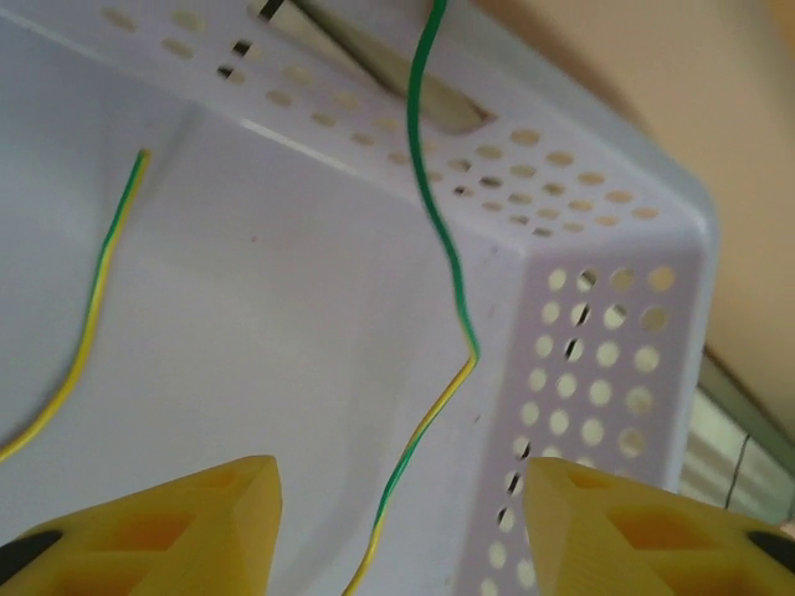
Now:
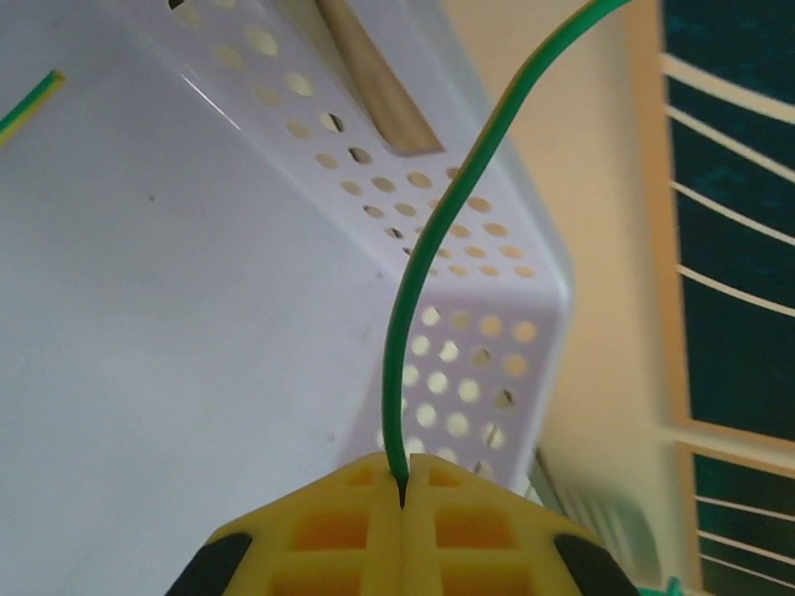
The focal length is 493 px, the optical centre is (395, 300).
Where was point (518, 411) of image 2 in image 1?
[666, 368]
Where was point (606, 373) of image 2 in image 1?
out of view
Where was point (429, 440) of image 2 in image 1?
[572, 411]
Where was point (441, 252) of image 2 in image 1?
[547, 214]
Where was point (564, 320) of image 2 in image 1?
[709, 257]
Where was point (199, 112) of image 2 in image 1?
[276, 153]
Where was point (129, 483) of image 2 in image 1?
[295, 480]
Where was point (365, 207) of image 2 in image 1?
[454, 190]
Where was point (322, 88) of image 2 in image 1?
[363, 98]
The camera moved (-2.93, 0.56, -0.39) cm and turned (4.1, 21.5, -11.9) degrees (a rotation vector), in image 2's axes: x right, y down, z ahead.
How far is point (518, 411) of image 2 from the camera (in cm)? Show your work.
Match in image 1: (666, 368)
Lens distortion: small
Without the rotation = (666, 368) rotated by (-4.1, -21.5, 11.9) degrees = (441, 426)
Shift in x = 441 - 518 = -77 px
Pixels from centre = 441 - 395 = 46 px
Depth = (focal length * move right - pixels from centre * move ahead) / shift = (493 * (-2.93) - 46 * (-0.39)) / (-77) = (-1444.49 - (-17.94)) / (-77) = -1426.55 / (-77) = 18.5 cm
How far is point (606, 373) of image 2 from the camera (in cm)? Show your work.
Match in image 1: out of view, so can't triangulate
Depth by eye: about 30.5 cm
